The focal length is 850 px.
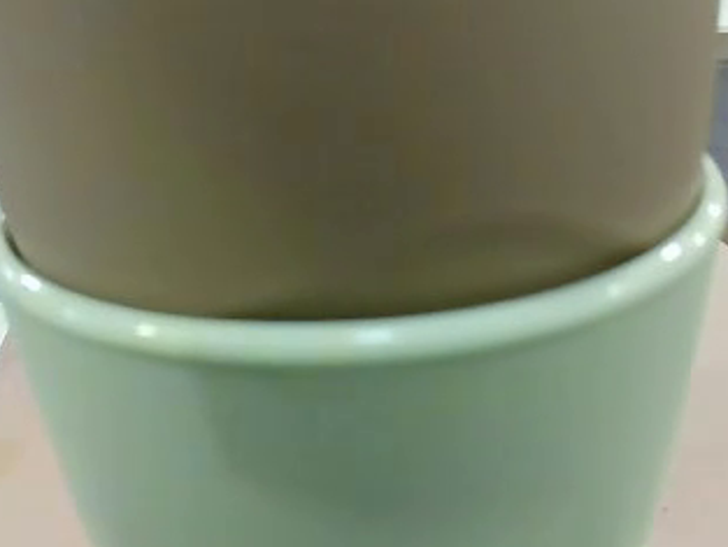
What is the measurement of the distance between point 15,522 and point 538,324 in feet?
1.502

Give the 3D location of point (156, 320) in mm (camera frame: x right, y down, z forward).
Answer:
(-16, 4, 64)

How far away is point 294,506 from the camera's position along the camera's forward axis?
68 mm

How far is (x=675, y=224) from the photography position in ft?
0.227

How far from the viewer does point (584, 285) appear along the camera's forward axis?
6.4 centimetres

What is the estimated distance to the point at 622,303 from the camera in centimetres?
6.5

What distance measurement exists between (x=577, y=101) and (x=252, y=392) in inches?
1.25

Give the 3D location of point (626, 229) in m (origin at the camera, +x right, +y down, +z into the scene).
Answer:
(0.021, -0.003, 0.065)

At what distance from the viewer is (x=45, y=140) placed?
0.061 meters

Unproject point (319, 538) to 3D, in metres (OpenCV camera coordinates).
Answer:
(-0.004, 0.022, 0.070)

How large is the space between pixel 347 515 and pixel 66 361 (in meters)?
0.027

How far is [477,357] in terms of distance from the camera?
0.202ft

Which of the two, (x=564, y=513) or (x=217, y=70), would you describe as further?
(x=564, y=513)

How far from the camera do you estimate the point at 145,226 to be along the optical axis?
0.199 feet

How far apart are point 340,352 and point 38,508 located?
45.6 cm

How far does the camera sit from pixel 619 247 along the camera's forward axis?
65mm

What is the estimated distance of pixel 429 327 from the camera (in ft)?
0.201

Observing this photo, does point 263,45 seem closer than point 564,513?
Yes

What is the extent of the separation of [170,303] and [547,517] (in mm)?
38

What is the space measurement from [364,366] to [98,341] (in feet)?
0.070
